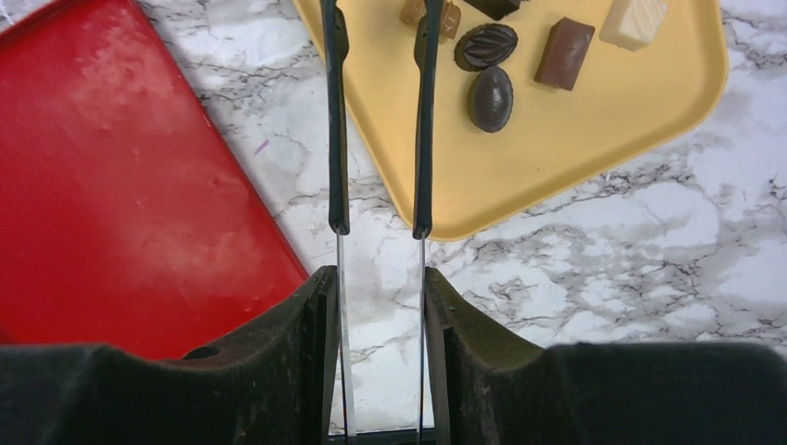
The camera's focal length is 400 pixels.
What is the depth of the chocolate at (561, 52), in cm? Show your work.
True span ≈ 2.3 cm
Opposite edges: (545, 47), (583, 60)
Span in pixels = √((583 − 545)² + (60 − 47)²) = 40 px
Distance = focal length × true span ÷ span in pixels = 400 × 2.3 ÷ 40 = 23.0 cm
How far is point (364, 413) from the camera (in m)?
0.319
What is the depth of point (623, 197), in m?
0.281
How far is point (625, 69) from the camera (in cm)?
25.0
